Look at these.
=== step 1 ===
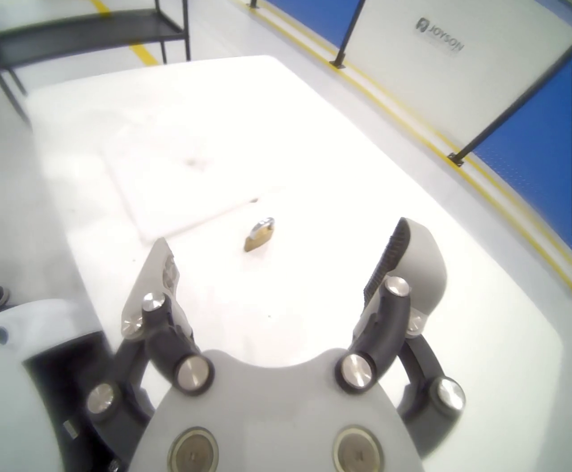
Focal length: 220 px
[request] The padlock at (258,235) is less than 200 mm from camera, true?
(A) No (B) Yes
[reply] (A) No
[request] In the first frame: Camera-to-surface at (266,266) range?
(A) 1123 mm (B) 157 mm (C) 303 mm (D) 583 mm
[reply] (C) 303 mm
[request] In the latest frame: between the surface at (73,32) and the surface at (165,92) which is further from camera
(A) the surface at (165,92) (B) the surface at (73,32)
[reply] (B) the surface at (73,32)
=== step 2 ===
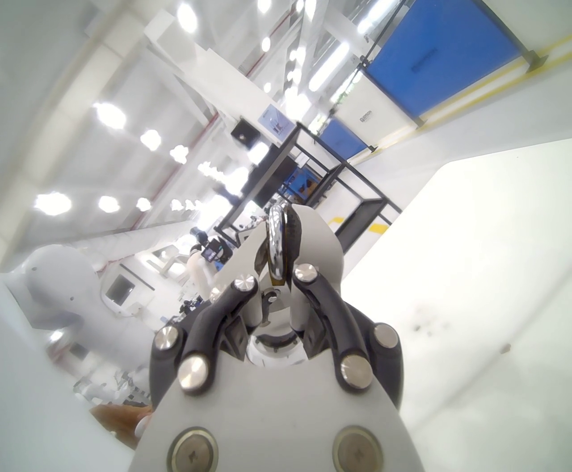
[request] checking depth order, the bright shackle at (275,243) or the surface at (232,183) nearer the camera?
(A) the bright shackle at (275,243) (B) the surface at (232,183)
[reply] (A) the bright shackle at (275,243)
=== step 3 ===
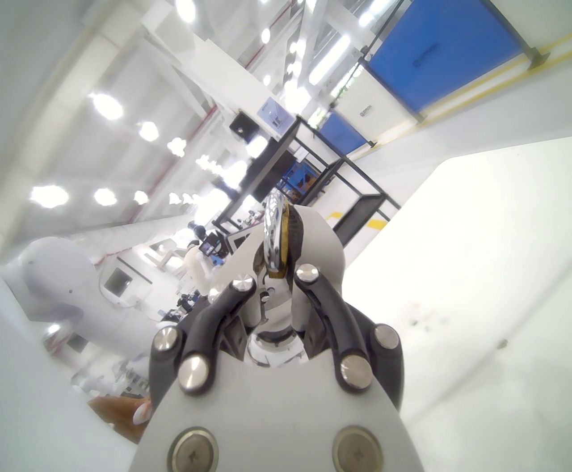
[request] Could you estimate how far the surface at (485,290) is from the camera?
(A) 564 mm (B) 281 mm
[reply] (B) 281 mm
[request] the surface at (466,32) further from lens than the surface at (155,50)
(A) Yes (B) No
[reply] (B) No
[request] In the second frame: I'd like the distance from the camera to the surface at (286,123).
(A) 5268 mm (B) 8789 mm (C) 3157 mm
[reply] (C) 3157 mm
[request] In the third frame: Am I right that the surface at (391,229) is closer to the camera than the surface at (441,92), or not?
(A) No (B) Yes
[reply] (B) Yes
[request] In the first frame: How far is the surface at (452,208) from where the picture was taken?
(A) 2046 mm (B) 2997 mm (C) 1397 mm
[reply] (C) 1397 mm
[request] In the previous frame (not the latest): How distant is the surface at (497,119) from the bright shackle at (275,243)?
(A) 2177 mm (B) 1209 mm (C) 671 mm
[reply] (A) 2177 mm
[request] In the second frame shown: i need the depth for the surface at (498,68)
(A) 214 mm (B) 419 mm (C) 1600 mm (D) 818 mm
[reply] (C) 1600 mm
